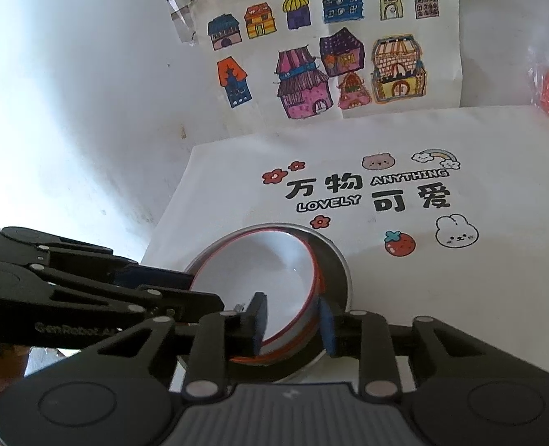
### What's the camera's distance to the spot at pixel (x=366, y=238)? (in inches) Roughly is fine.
~10 inches

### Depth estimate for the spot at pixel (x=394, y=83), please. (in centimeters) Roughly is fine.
~38 centimeters

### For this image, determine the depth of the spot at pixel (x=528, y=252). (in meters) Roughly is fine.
~0.19 meters

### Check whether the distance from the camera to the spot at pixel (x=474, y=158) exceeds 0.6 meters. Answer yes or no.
no

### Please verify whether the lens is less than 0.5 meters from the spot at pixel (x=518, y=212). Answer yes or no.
yes

